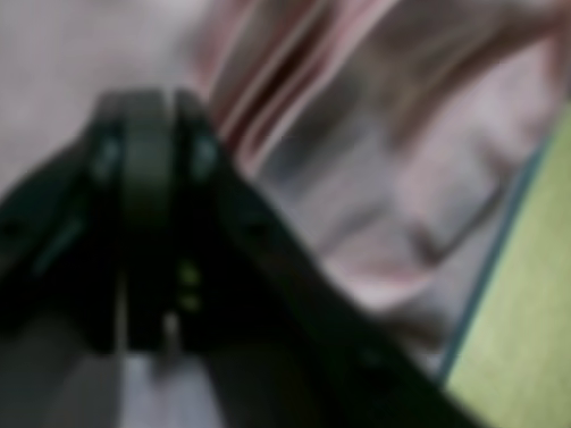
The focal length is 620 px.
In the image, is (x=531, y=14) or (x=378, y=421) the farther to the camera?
(x=531, y=14)

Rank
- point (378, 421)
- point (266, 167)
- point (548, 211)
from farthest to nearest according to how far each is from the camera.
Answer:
1. point (548, 211)
2. point (266, 167)
3. point (378, 421)

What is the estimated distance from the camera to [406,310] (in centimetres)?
20.3

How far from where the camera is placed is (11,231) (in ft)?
0.257

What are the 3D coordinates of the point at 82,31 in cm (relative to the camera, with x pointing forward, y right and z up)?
(13.5, -4.7, 4.2)

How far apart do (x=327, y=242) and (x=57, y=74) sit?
0.297 ft

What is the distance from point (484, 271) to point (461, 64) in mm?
71

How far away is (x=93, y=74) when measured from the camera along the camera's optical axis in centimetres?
13.9

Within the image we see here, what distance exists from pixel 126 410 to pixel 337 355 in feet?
0.349

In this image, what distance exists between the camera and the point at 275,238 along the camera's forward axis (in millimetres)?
83

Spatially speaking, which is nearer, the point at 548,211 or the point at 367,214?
the point at 367,214

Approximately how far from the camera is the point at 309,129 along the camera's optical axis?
0.180 meters

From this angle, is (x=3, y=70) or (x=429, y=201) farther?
(x=429, y=201)

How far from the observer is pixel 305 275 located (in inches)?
3.08

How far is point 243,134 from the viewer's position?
0.166 meters

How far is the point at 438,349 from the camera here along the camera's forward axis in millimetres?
212

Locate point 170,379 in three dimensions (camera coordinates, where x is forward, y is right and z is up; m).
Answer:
(0.164, -0.031, -0.044)

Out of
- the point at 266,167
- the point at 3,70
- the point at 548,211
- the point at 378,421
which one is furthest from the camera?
the point at 548,211

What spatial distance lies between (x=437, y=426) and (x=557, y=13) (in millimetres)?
193

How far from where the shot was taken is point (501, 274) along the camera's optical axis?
58.89 inches

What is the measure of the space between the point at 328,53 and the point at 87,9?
7.0 centimetres

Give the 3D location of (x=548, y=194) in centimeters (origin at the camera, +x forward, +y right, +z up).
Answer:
(156.4, 58.0, 4.7)

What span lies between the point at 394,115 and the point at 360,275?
0.049m
